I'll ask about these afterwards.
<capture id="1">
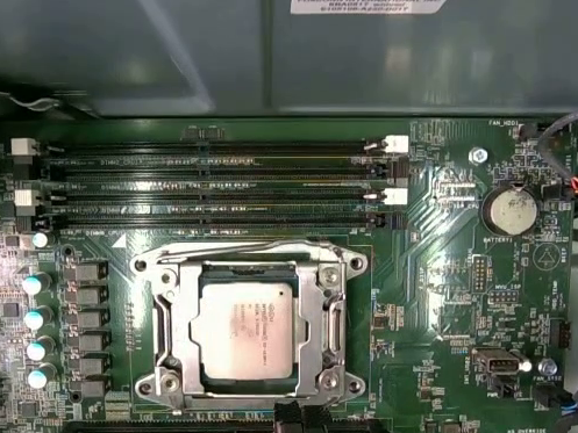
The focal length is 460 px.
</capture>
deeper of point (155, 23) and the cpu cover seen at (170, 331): The cpu cover seen at (170, 331)
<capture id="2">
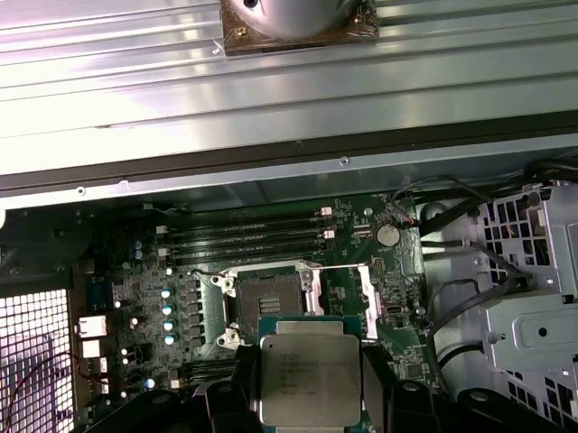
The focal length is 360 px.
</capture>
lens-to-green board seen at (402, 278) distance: 12.8 in
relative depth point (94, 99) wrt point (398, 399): 10.8 in
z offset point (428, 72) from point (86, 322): 2.8 in
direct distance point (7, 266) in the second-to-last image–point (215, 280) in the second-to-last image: 3.6 in
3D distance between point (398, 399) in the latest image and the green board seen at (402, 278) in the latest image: 9.2 in
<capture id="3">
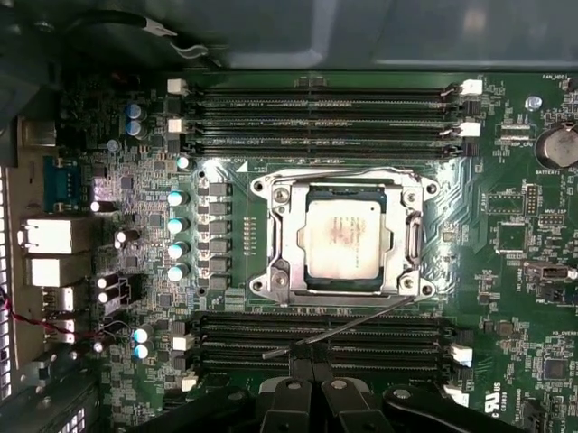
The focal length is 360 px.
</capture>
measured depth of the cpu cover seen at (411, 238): 7.5 in
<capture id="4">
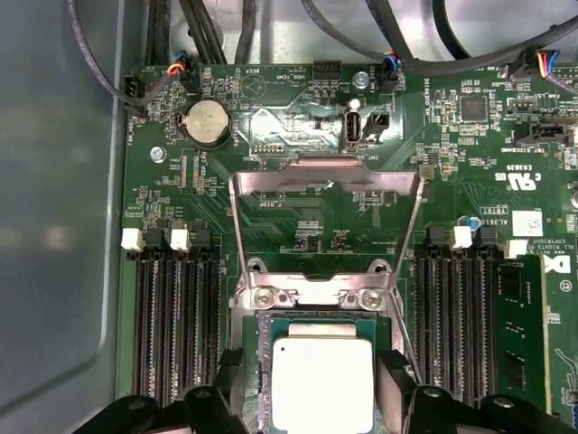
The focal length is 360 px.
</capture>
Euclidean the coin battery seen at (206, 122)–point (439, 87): 4.3 in
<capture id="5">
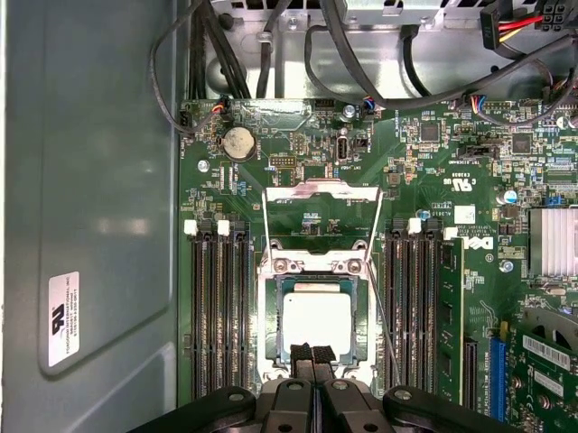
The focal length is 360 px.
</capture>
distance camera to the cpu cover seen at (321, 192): 8.7 in
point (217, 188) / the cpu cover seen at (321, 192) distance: 2.7 in
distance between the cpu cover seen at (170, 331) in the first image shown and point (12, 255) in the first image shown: 3.0 in
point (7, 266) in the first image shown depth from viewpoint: 7.7 in
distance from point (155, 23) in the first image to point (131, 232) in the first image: 4.4 in
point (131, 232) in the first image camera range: 7.8 in
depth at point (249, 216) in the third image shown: 7.8 in
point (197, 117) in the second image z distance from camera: 14.6 in
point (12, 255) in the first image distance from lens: 7.7 in
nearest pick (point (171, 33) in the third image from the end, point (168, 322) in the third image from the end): Point (171, 33) in the third image from the end
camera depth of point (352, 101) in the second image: 14.4 in
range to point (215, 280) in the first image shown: 7.6 in
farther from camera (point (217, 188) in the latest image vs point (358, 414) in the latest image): Point (217, 188) in the latest image
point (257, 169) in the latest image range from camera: 9.2 in
